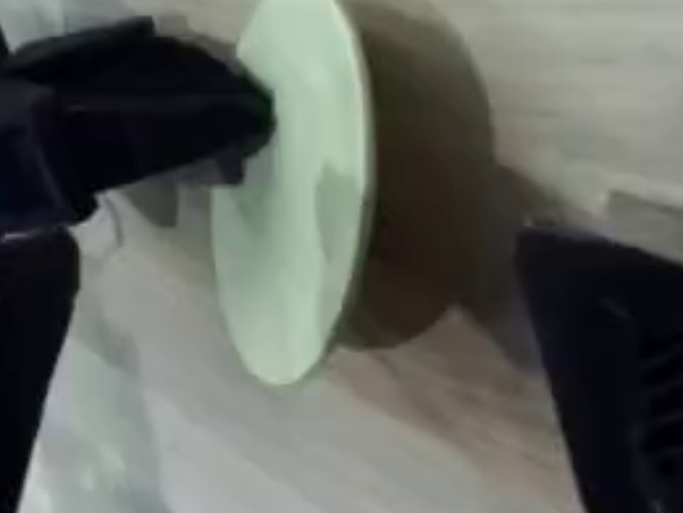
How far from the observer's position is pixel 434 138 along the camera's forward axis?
26.2cm

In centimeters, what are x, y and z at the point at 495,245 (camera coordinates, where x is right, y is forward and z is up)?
(4.0, 25.5, 0.3)

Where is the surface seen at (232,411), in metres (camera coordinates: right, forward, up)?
(-0.039, 0.349, -0.055)

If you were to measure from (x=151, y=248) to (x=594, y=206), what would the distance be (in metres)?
0.191

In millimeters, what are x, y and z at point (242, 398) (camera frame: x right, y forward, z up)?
(-35, 344, -50)

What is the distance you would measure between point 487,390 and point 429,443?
0.096 feet

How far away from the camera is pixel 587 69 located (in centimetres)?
22.7

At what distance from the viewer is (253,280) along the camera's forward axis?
294mm

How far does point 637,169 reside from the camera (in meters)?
0.223

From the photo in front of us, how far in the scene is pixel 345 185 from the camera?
23.8cm

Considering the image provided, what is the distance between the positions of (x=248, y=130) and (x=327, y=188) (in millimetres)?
43

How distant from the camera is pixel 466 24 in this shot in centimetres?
24.9

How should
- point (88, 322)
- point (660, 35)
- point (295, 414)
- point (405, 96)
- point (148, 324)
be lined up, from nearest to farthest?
point (660, 35) < point (405, 96) < point (295, 414) < point (148, 324) < point (88, 322)

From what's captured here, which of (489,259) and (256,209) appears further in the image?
(256,209)

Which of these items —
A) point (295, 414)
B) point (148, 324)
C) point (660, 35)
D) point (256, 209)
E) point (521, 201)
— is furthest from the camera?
point (148, 324)

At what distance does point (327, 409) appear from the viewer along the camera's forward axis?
1.024ft

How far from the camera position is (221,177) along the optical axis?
31.6 centimetres

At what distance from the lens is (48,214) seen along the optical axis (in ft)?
0.877

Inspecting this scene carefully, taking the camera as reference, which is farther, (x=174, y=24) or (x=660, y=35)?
(x=174, y=24)

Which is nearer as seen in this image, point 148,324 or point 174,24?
point 174,24

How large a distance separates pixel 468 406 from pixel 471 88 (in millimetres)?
87

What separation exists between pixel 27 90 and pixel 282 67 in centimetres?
7.3

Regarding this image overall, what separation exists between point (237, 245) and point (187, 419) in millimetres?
94
